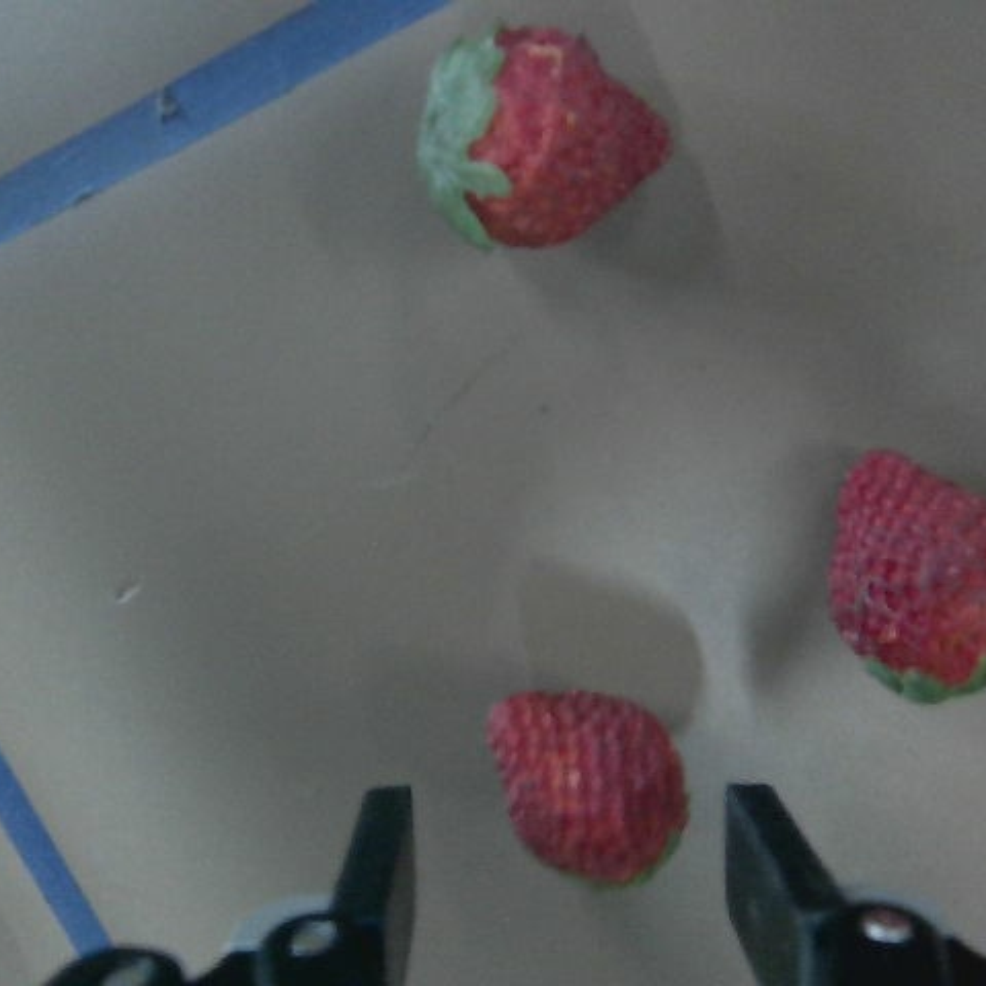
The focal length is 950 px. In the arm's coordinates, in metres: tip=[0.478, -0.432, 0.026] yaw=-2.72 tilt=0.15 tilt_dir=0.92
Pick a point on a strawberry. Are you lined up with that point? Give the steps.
Strawberry: at (537, 142)
Where the gripper would land: (569, 830)
Gap right in the picture ~ -0.001 m
Gap up in the picture ~ 0.109 m
Picture right, in the arm's axes = (cos(yaw), sin(yaw)) = (cos(-2.72), sin(-2.72)) = (-0.912, -0.409)
Picture up, in the arm's axes = (-sin(yaw), cos(yaw)) = (0.409, -0.912)
Move = gap right * picture right + gap up * picture up = -0.001 * (-0.912, -0.409) + 0.109 * (0.409, -0.912) = (0.045, -0.099) m
New position = tip + move = (0.478, -0.432) + (0.045, -0.099) = (0.523, -0.531) m
Distance to move = sqrt(0.045**2 + (-0.099)**2) = 0.109 m
Lined up (within 0.02 m)? 0.109 >= 0.02, so no
